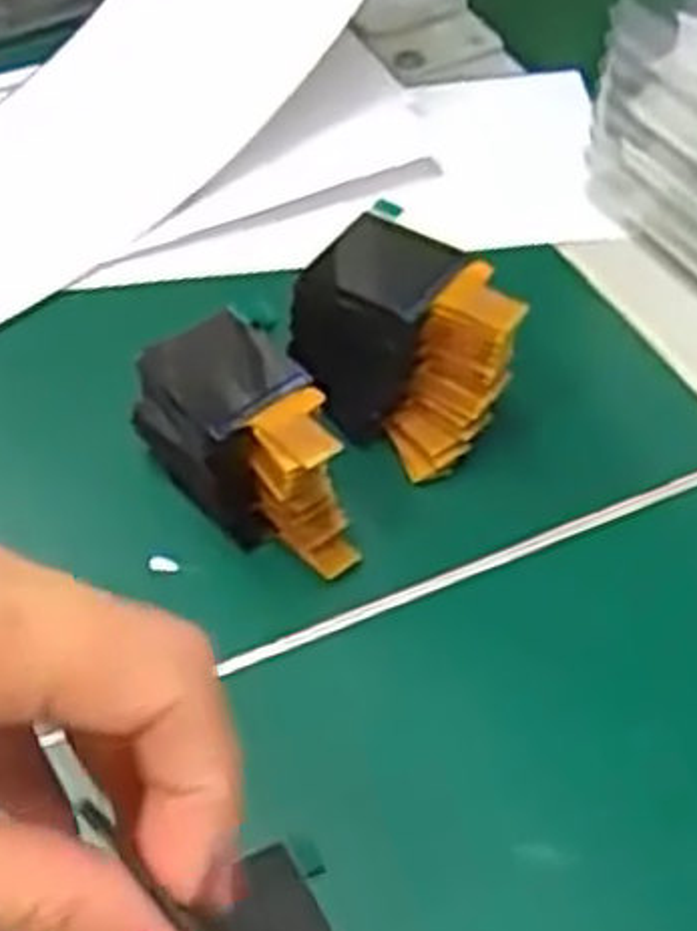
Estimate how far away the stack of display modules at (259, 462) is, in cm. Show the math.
Endpoints: (149, 345), (358, 563)
Actual size ≈ 7.2 cm
Apparent size = √((358 − 149)² + (563 − 345)²) = 302 px
Focal length ≈ 1330 px
Distance from the camera = focal length × actual size / apparent size = 1330 × 7.2 / 302 = 31.7 cm
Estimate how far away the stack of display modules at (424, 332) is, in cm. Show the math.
Endpoints: (301, 272), (500, 400)
Actual size ≈ 5.9 cm
Apparent size = √((500 − 301)² + (400 − 272)²) = 237 px
Distance from the camera = focal length × actual size / apparent size = 1330 × 5.9 / 237 = 33.1 cm
